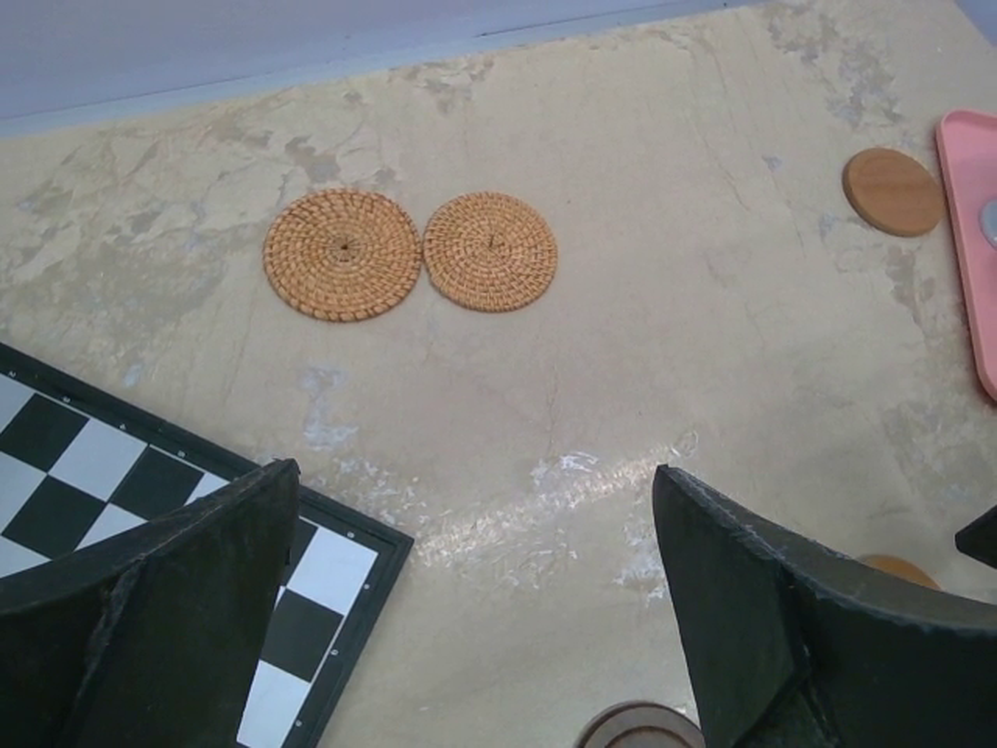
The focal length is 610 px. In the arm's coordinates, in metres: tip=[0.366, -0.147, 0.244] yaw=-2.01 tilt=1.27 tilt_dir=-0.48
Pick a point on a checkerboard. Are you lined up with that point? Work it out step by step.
Checkerboard: pixel (91, 466)
Spot straight below the gripper: (444, 580)
Gap right in the image ≈ -0.196 m
Gap up in the image ≈ 0.054 m
Image right, in the arm's axes = (cos(yaw), sin(yaw)) = (cos(-2.01), sin(-2.01)) = (-0.425, -0.905)
Image up, in the arm's axes = (-sin(yaw), cos(yaw)) = (0.905, -0.425)
Move = gap right · image right + gap up · image up = -0.196 · (-0.425, -0.905) + 0.054 · (0.905, -0.425) = (0.132, 0.154) m
New position = tip + move = (0.366, -0.147) + (0.132, 0.154) = (0.498, 0.007) m
Length of the move = √(0.132² + 0.154²) = 0.203 m
Lined up (within 0.02 m)? 0.203 ≥ 0.02, so no
